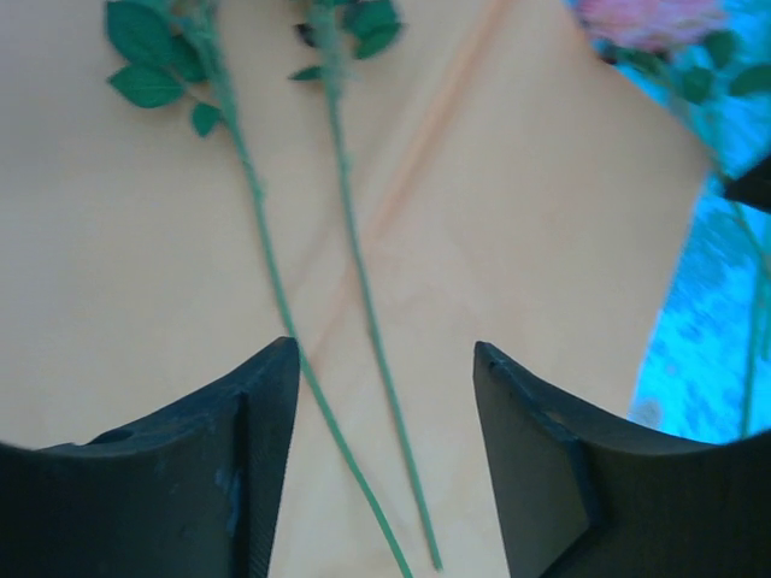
Say how far the tool tip is from the stem at (328, 30). Round it. Tell me briefly. -> Something like 11 inches.
